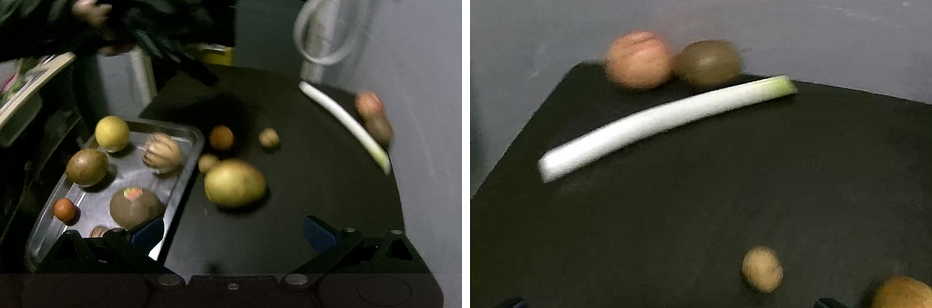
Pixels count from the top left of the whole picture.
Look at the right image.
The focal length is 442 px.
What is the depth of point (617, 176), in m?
0.385
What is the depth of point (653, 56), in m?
0.418
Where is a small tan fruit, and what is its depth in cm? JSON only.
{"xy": [761, 269], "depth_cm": 29.0}
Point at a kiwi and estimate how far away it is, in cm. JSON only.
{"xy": [706, 61], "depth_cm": 40.6}
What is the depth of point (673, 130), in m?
0.415
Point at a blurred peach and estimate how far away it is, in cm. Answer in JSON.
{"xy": [639, 59], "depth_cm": 41.5}
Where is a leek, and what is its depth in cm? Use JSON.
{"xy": [667, 127], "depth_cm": 40.1}
